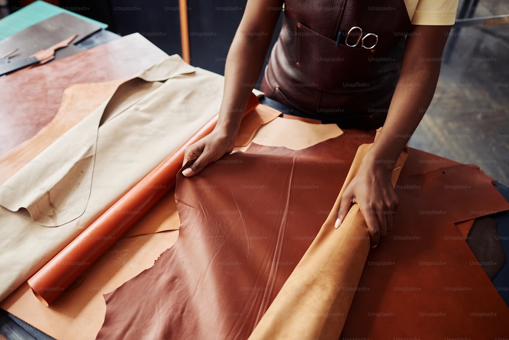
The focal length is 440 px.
How much distance separates the camera from pixel <192, 245>? In cm, please. Number only. Answer: 75.2
Depth-wise, pixel <339, 45> or pixel <383, 284>: which comes first? Answer: pixel <383, 284>
How far does the camera sit from the apron pocket located at <331, 59>? In cm, please. Number only. Answer: 91.7
What's the as-the-crow-flies distance from the apron pocket located at <331, 59> to pixel <383, 284>? In cm, please. Number only. Answer: 46.7
What's the depth to pixel <349, 146>? In cm, please. Number only. Answer: 94.5
